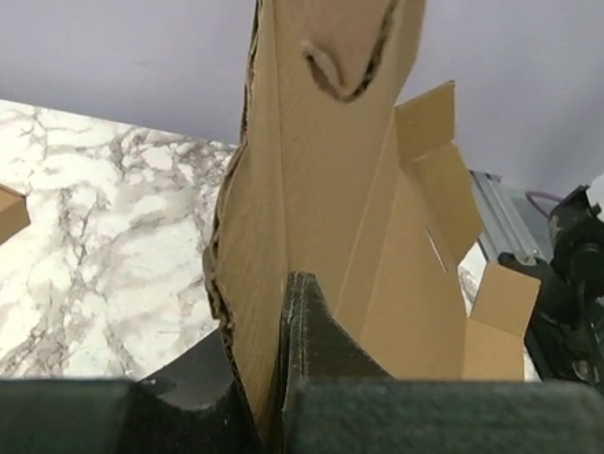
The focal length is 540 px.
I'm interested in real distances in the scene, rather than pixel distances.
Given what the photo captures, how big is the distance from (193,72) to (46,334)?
1.423ft

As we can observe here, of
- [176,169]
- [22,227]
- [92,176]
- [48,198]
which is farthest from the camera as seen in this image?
[176,169]

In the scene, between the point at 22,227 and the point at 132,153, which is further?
the point at 132,153

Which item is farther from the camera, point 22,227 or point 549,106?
point 549,106

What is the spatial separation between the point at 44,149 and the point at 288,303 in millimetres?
626

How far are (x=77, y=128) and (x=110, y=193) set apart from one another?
0.478 feet

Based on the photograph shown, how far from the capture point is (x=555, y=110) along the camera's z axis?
80.2cm

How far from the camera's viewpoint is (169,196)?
640mm

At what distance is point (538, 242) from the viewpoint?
76.3cm

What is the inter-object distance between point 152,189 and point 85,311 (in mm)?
202

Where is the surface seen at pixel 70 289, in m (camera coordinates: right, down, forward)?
(-0.211, 0.057, 0.495)

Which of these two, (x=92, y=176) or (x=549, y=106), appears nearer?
(x=92, y=176)

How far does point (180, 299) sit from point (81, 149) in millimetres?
275

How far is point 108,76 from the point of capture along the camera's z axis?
29.56 inches

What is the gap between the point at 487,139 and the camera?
0.83m

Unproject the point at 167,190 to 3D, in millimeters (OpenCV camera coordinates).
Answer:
(-161, -44, 646)

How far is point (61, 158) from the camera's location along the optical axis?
645 mm

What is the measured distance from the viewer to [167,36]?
0.72 m

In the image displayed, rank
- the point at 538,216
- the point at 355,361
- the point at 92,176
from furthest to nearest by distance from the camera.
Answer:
the point at 538,216 → the point at 92,176 → the point at 355,361

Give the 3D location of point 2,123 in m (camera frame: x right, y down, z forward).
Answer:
(-0.375, -0.130, 0.673)

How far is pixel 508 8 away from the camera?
0.71m

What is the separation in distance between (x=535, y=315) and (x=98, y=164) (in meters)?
0.55

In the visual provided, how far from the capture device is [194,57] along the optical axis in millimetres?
739
